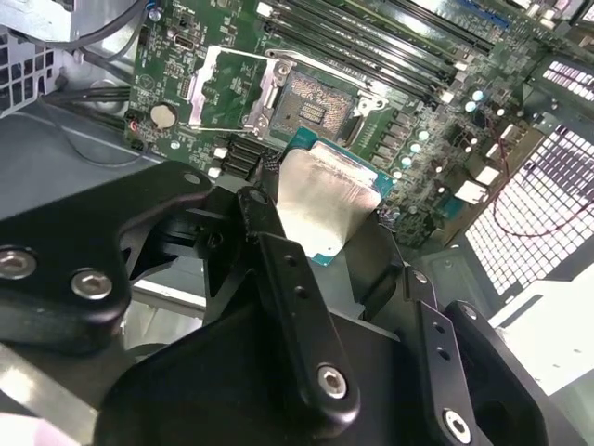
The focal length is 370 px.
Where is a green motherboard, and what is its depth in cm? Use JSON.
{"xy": [415, 85], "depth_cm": 28.7}
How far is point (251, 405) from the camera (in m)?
0.06
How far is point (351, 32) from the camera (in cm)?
26.5
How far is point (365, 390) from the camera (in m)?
0.07
